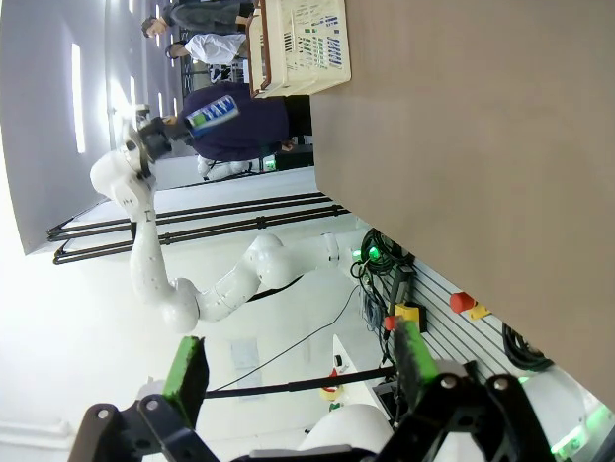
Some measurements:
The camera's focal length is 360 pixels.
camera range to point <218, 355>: 218.5 centimeters
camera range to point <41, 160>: 212.1 centimeters
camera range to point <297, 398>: 232.3 centimeters
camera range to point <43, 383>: 193.6 centimeters
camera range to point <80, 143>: 278.0 centimeters
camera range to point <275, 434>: 239.3 centimeters
